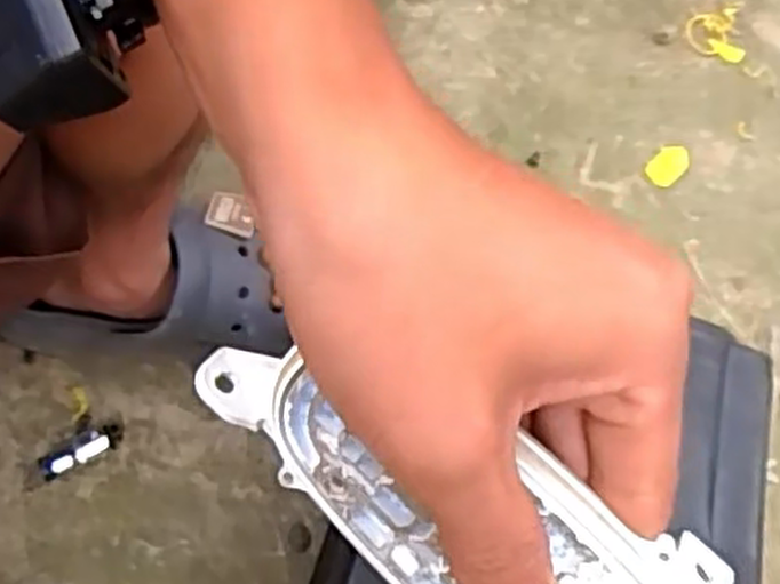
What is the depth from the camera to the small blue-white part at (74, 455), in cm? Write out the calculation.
Edge pixels: (39, 476), (121, 424)
Actual span across the line of sight: about 6.5 cm
Span in the image = sqrt((121 - 39)^2 + (476 - 424)^2) = 97 px
Focal length: about 910 px
Depth = focal length * actual span / span in the image = 910 * 6.5 / 97 = 61.0 cm
